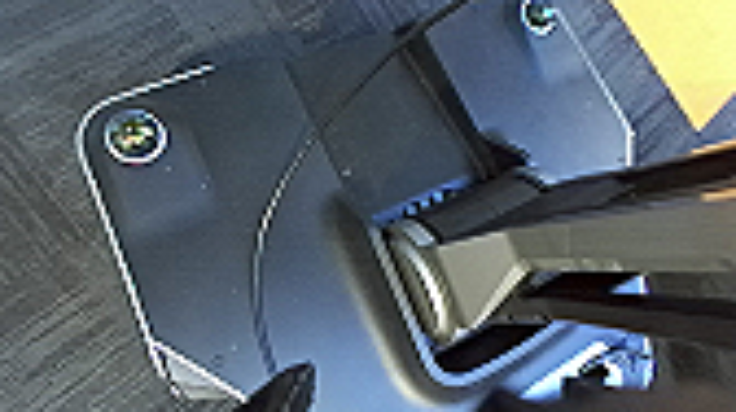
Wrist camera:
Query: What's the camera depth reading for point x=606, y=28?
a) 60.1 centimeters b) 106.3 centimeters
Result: b
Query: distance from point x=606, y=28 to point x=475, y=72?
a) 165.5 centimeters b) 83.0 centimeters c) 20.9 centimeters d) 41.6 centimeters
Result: b
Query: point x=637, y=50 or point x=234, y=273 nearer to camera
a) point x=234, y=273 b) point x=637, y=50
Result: a
